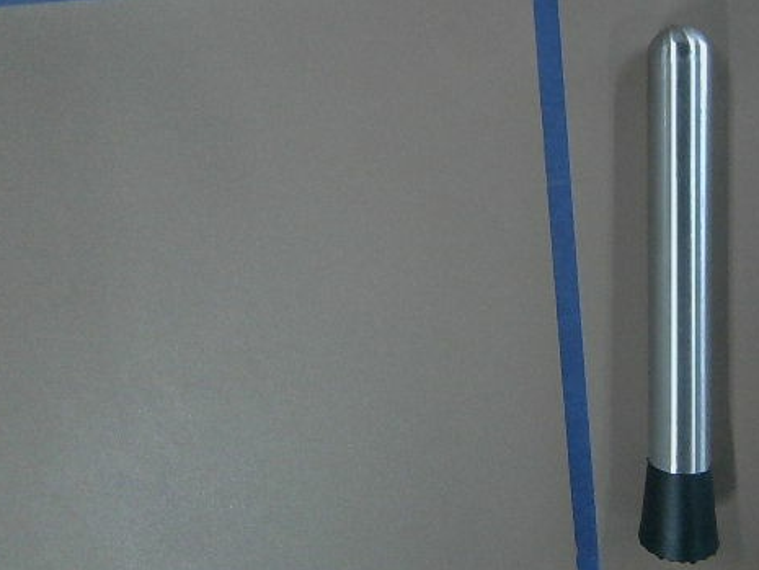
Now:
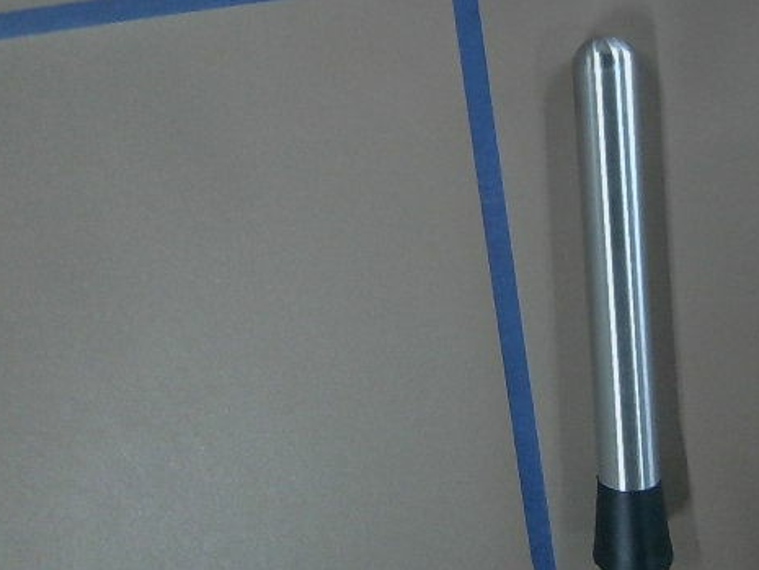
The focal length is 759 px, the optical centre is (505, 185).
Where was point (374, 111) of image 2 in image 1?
[448, 90]
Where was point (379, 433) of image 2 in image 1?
[433, 408]
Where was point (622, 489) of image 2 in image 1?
[673, 471]
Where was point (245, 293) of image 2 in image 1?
[310, 262]
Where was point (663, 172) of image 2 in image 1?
[727, 163]
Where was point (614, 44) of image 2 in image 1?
[691, 34]
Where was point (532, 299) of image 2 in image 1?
[592, 283]
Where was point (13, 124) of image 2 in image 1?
[92, 84]
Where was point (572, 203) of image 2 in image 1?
[636, 189]
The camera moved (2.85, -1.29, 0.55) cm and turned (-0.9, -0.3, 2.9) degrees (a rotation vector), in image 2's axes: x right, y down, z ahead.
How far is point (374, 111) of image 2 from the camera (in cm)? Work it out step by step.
In image 1: (448, 90)
Lens distortion: small
Corrected for the turn = (448, 90) rotated by (0.9, 0.3, -2.9) degrees = (447, 81)
Disparity in x = 447 - 374 = 73 px
Pixels from centre = 447 - 505 = -58 px
Depth = (focal length * move right - pixels from centre * move ahead) / disparity = (759 * 2.85 - (-58) * 0.55) / 73 = (2163.15 - (-31.9)) / 73 = 2195.05 / 73 = 30.1 cm
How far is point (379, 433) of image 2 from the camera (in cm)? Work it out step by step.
In image 1: (433, 408)
Lens distortion: small
Corrected for the turn = (433, 408) rotated by (0.9, 0.3, -2.9) degrees = (448, 398)
Disparity in x = 448 - 379 = 69 px
Pixels from centre = 448 - 505 = -57 px
Depth = (focal length * move right - pixels from centre * move ahead) / disparity = (759 * 2.85 - (-57) * 0.55) / 69 = (2163.15 - (-31.35)) / 69 = 2194.5 / 69 = 31.8 cm
